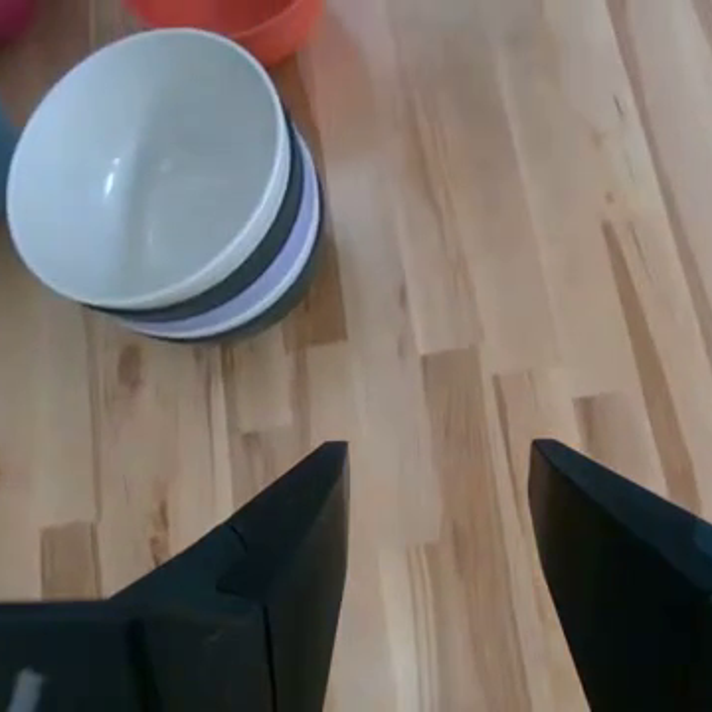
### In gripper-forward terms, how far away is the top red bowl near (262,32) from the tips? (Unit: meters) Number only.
0.372

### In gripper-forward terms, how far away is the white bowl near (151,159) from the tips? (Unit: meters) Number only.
0.307

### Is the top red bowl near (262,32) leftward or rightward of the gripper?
left

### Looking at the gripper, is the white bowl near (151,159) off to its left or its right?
left

